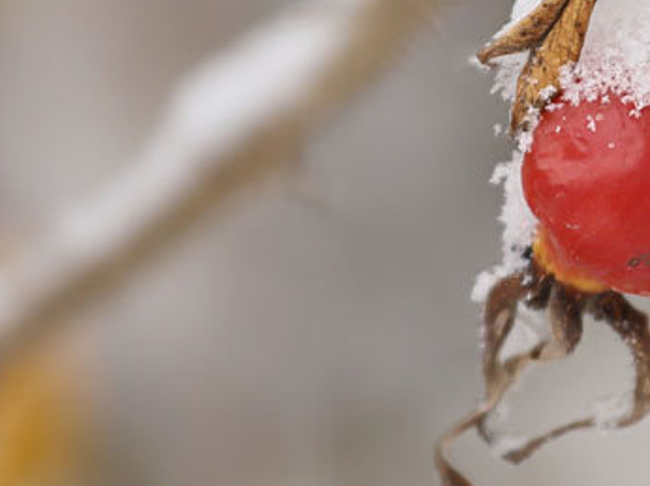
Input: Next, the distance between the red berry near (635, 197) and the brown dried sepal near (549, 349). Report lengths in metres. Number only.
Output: 0.011
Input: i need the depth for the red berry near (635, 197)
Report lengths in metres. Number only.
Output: 0.117
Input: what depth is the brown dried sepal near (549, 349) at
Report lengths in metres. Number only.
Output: 0.119
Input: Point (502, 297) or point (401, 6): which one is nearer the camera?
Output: point (502, 297)
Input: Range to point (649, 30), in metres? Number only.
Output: 0.116
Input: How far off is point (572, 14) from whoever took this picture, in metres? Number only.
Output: 0.111
